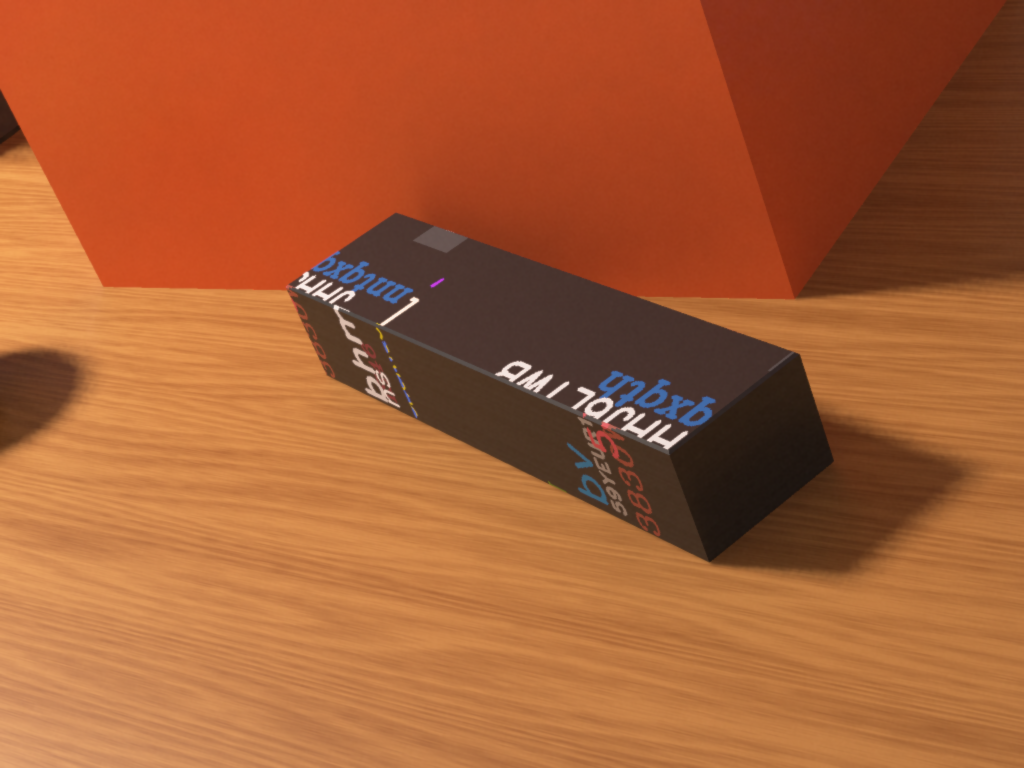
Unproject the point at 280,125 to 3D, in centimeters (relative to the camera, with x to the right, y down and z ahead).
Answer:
(-7.7, -8.6, 68.7)

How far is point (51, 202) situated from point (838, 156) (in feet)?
1.27

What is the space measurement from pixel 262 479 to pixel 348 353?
48 millimetres

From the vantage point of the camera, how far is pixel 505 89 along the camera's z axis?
24.61 inches

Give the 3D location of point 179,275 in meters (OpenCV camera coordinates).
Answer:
(-0.123, -0.040, 0.766)

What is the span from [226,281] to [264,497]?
14.8 centimetres

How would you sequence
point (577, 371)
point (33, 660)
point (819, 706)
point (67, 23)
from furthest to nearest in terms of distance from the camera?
point (67, 23) → point (33, 660) → point (577, 371) → point (819, 706)

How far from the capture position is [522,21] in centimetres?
60.5

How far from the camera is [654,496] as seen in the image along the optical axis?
0.53m

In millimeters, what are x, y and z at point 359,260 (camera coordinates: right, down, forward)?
(-48, -39, 654)

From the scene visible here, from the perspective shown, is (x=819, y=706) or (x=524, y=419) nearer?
(x=819, y=706)

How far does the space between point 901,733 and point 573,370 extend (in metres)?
0.15

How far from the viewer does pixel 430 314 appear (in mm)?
609

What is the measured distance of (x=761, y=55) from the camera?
1.956 ft

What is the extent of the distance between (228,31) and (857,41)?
0.662 ft

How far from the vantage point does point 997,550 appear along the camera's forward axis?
1.621 ft

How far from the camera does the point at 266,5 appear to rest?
655mm

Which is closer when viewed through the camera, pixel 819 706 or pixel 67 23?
pixel 819 706

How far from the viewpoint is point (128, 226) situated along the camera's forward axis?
76.3 centimetres

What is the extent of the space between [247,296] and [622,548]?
24.8 centimetres

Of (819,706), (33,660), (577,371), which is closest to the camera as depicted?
(819,706)

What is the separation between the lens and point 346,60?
2.139 ft

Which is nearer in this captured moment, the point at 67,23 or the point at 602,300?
the point at 602,300
